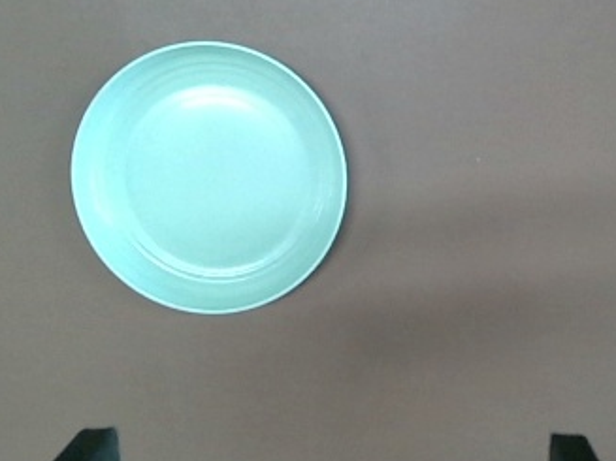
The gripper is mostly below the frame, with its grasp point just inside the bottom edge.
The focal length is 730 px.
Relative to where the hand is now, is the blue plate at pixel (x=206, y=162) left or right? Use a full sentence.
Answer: The lateral correction needed for the blue plate at pixel (x=206, y=162) is to the left.
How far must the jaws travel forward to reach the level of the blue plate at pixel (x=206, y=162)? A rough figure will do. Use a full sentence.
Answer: The forward distance from the fingertips along the gripper's pointing direction to the blue plate at pixel (x=206, y=162) is 39 cm.
